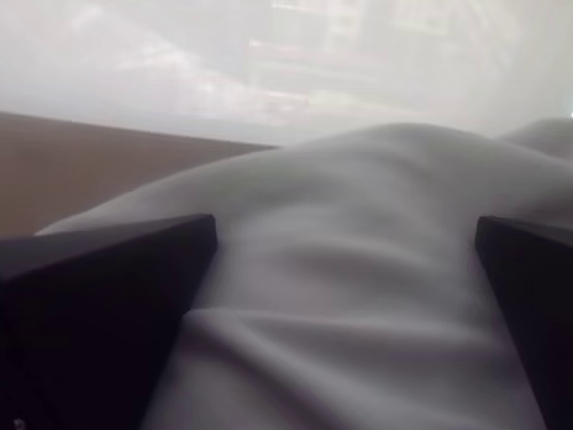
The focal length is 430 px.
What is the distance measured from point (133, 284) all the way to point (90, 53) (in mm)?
537

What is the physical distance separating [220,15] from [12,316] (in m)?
0.470

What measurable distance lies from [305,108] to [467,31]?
0.756 feet

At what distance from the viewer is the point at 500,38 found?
0.420m

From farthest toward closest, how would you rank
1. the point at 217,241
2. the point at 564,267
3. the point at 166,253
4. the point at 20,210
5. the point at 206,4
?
the point at 206,4 > the point at 20,210 > the point at 217,241 > the point at 166,253 > the point at 564,267

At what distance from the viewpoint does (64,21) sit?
0.465 metres

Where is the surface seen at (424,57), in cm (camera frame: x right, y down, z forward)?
(16.2, -18.4, 45.8)

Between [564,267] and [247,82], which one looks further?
[247,82]

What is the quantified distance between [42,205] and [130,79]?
0.328m

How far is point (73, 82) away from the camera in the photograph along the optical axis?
54.6cm

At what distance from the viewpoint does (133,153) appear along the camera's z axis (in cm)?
29.8

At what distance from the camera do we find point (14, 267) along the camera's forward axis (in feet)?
0.165

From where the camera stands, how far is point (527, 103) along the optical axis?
1.617 ft

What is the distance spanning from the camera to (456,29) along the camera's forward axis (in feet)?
1.376

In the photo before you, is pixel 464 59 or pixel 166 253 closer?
pixel 166 253

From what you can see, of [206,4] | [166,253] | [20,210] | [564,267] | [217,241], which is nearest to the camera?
[564,267]

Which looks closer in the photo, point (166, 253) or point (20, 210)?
point (166, 253)

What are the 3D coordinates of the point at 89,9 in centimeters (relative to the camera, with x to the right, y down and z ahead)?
(-26.0, -24.0, 45.0)

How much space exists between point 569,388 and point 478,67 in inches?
19.11

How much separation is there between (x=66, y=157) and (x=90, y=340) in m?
0.267

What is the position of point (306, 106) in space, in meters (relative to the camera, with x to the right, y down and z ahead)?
(0.026, -0.141, 0.545)

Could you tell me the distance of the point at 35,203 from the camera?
0.263 meters

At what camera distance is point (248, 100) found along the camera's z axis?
21.52 inches
